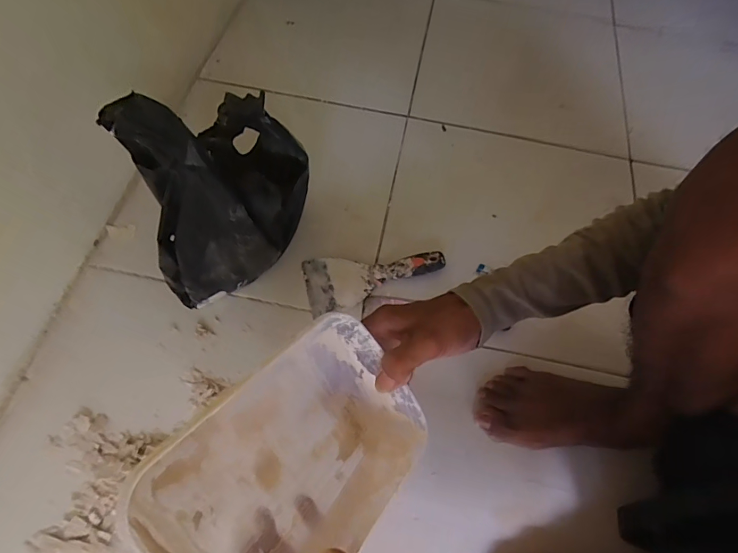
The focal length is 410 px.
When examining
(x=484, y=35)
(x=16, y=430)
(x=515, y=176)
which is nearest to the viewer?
(x=16, y=430)

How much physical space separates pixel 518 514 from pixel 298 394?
30.9 centimetres

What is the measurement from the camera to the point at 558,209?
0.733 meters

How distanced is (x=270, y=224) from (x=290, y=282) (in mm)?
100

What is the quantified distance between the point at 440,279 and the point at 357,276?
0.404ft

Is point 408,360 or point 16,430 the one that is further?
point 16,430

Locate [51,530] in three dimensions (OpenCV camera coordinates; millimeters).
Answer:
(-341, 273, 446)

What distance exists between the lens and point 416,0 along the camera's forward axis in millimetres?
972

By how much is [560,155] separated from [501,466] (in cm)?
52.9

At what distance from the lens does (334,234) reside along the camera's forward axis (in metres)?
0.636

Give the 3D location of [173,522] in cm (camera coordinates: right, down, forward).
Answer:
(-13.7, 17.3, 29.1)

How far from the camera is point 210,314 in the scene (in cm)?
56.3

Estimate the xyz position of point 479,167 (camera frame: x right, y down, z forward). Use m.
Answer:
(0.195, -0.192, 0.731)

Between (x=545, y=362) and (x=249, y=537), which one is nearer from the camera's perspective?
(x=249, y=537)

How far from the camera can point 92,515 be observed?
1.476ft

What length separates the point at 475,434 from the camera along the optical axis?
0.518 metres

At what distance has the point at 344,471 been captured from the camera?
1.191 ft

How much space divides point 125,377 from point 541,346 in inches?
21.54

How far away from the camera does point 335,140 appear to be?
774 millimetres

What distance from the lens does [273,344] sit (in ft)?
1.804

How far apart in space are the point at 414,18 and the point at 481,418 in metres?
0.985

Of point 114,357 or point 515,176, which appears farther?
point 515,176

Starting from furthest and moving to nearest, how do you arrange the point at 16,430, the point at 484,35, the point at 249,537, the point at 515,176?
the point at 484,35 → the point at 515,176 → the point at 16,430 → the point at 249,537
